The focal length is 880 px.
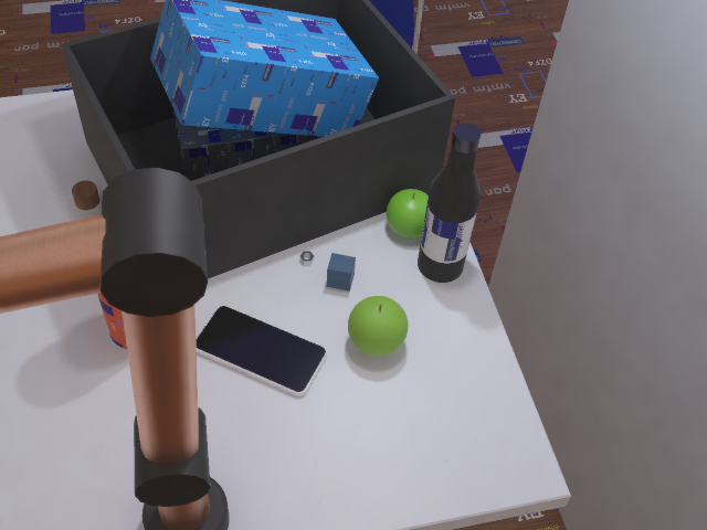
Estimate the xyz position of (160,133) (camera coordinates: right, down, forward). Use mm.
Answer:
(-275, -188, 1260)

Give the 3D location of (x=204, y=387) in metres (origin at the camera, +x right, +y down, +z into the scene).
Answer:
(-0.170, 0.140, 1.010)

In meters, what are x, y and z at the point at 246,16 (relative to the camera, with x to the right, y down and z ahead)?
(-0.133, -0.311, 1.103)

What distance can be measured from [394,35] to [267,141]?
21.7 cm

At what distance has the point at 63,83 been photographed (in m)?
2.491

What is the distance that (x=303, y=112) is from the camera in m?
1.098

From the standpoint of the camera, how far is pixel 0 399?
3.241 feet

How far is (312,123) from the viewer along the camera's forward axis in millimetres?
1116

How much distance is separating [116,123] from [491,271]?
3.764 ft

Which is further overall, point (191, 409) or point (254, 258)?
point (254, 258)

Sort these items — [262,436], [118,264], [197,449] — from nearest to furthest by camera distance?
[118,264] < [197,449] < [262,436]

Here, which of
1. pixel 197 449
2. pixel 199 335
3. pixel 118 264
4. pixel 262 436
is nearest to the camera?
pixel 118 264

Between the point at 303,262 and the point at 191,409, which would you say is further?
the point at 303,262

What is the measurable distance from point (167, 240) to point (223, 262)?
0.574 metres

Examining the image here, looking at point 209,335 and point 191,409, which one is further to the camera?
point 209,335

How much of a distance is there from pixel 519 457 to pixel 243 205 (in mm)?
426

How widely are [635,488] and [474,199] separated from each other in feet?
2.225

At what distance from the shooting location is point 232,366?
1.022m

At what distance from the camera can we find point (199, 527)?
87.2cm

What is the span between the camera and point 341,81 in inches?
42.84

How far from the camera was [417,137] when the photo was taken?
43.51 inches

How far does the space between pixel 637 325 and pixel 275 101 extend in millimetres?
658

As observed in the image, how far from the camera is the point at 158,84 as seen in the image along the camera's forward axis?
4.012 ft
